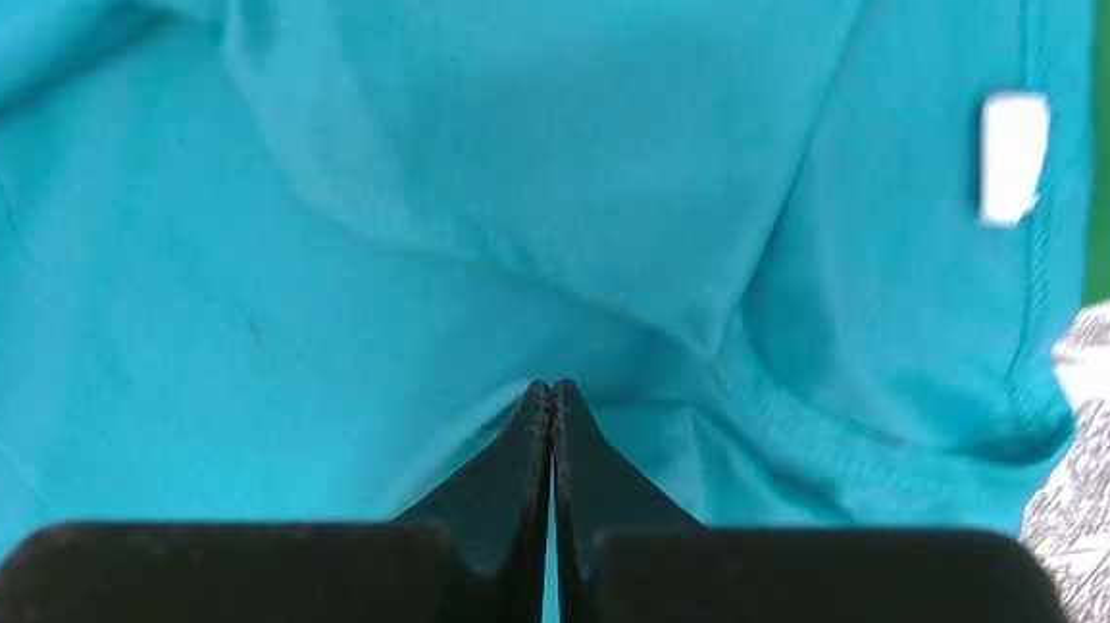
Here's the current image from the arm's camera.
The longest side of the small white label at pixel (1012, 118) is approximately three centimetres.
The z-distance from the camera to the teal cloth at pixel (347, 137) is eighteen centimetres.
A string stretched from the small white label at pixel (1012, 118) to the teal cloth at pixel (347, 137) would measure fifteen centimetres.
